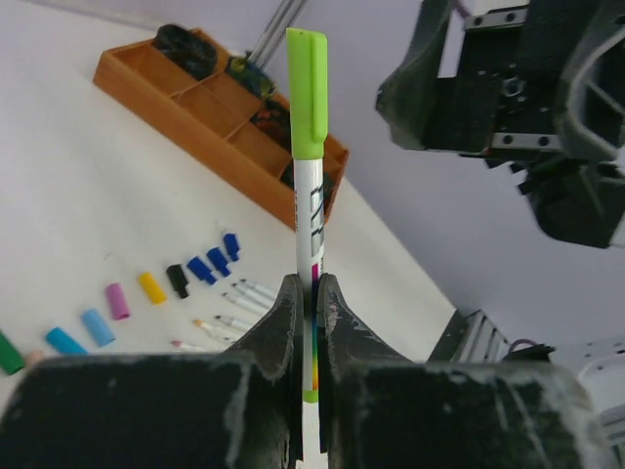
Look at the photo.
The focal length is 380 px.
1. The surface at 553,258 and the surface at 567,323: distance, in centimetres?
12.7 cm.
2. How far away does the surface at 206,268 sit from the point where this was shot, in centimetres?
39.4 cm.
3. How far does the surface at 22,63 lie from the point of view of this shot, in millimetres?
424 mm.
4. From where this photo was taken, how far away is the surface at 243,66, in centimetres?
61.5 cm.
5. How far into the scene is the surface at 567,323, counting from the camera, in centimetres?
69.1 cm.
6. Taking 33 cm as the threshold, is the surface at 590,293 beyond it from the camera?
Yes.
